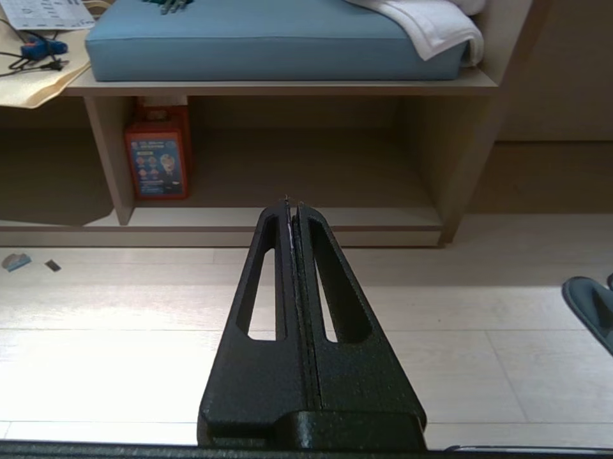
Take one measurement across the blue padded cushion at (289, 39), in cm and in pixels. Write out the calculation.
Real size: about 59.5 cm
Opposite edges: (86, 40), (410, 39)
Size in pixels = sqrt((410 - 86)^2 + (40 - 39)^2) = 324 px
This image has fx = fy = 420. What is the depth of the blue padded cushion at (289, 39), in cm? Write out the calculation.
Depth = focal length * real size / size in pixels = 420 * 59.5 / 324 = 77.1 cm
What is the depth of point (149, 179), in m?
1.05
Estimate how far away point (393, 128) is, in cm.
135.3
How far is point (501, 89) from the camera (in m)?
0.79
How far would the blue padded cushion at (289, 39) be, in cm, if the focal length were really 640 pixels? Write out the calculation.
Depth = focal length * real size / size in pixels = 640 * 59.5 / 324 = 117.5 cm
